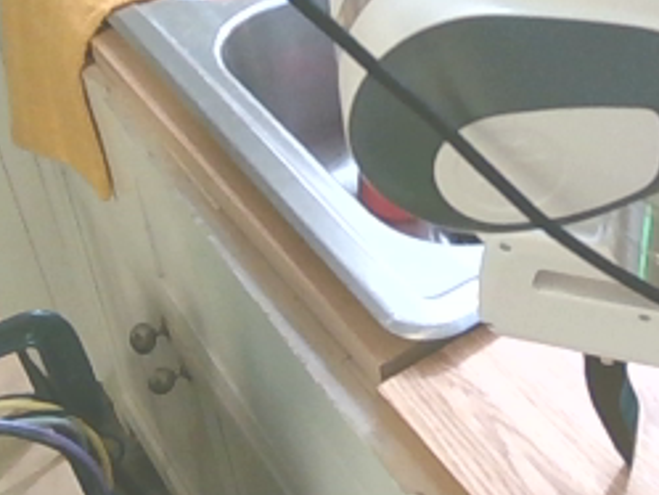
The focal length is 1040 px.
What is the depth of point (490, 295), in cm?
46.1
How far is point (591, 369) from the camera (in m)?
0.485
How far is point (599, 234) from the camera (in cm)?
42.1
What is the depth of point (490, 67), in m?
0.293
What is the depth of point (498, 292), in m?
0.458
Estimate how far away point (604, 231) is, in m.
0.422
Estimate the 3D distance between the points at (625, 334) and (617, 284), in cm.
2.9
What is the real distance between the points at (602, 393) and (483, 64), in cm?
25.6
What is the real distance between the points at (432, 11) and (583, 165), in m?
0.064
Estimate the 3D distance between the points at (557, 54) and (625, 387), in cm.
24.5
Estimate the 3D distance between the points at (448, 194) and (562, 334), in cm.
17.2
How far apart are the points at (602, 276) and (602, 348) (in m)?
0.044
